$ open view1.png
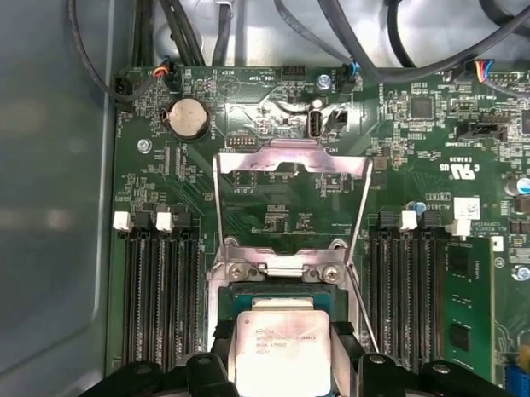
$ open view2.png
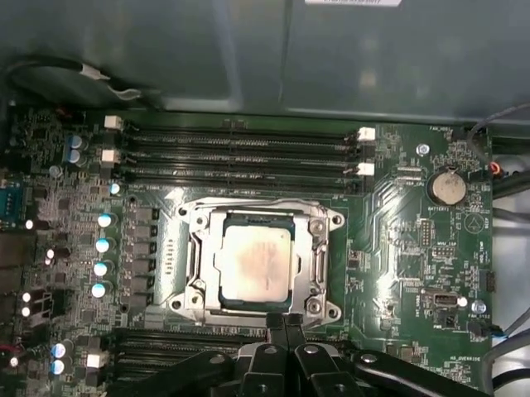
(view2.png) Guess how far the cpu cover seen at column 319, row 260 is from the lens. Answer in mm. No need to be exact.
Close to 192 millimetres.
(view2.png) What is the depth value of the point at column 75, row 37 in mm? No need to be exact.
Close to 137 millimetres.
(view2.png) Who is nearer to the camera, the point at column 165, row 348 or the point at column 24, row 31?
It's the point at column 24, row 31.
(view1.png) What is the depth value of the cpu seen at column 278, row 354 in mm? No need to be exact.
The depth is 152 millimetres.
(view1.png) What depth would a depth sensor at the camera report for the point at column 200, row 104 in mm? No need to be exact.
175 millimetres, roughly.
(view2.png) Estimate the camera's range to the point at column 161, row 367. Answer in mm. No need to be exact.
Roughly 189 millimetres.
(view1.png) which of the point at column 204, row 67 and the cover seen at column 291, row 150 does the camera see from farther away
It would be the point at column 204, row 67.
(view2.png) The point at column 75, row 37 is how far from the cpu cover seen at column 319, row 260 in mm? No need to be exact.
~163 millimetres
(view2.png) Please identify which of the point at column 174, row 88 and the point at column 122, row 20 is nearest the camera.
Should be the point at column 122, row 20.
